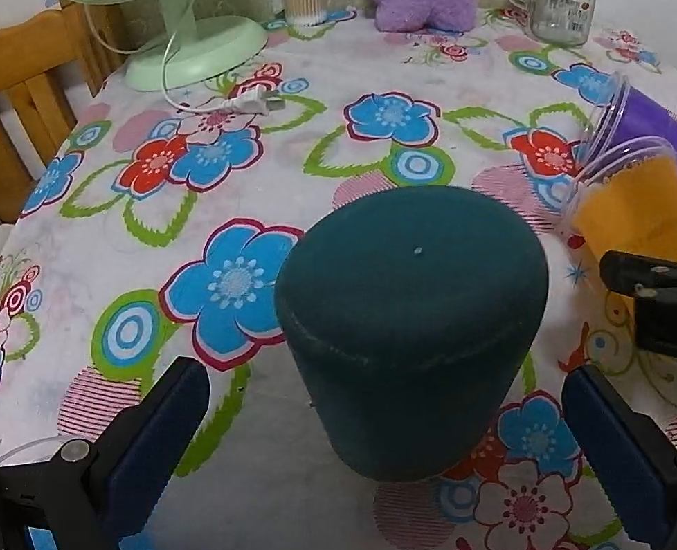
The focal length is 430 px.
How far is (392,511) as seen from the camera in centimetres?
14.8

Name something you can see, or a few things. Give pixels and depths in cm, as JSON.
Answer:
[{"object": "dark teal cup", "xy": [412, 324], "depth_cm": 7.9}, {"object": "purple cup", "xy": [655, 131], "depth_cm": 19.4}, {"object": "floral tablecloth", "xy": [268, 241], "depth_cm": 23.9}, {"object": "orange cup", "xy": [641, 214], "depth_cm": 15.4}]

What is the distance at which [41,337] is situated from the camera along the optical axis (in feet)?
0.694

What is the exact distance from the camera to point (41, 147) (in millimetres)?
560

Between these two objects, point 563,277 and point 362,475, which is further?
point 563,277

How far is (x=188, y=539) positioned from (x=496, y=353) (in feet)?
0.491

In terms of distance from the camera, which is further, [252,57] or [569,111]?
[252,57]

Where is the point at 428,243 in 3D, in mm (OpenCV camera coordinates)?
(19, -7, 90)

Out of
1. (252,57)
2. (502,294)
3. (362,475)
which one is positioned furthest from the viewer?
(252,57)

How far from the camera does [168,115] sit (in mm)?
345

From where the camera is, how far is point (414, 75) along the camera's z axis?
0.348m

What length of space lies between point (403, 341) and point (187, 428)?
63mm

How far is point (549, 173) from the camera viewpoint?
0.824ft

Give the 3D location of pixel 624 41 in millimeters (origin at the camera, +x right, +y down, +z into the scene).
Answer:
(372, -305, 404)

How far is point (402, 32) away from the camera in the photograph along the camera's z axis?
0.416m

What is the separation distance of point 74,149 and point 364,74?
0.285 metres

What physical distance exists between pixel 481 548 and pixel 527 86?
35.7 cm

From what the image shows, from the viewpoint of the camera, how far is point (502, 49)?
37.8 cm
